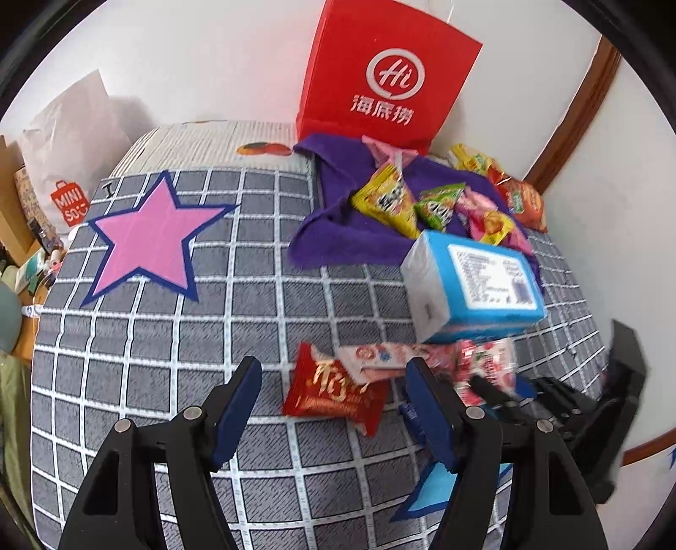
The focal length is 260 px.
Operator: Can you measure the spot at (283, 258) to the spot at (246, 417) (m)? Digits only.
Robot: 0.168
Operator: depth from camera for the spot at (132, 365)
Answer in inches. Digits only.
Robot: 5.9
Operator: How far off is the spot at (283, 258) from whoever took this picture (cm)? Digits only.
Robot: 23.5
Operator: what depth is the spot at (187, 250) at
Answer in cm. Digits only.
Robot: 21.5
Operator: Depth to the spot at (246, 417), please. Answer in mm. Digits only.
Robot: 88
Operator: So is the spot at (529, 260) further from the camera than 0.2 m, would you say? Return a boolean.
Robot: True
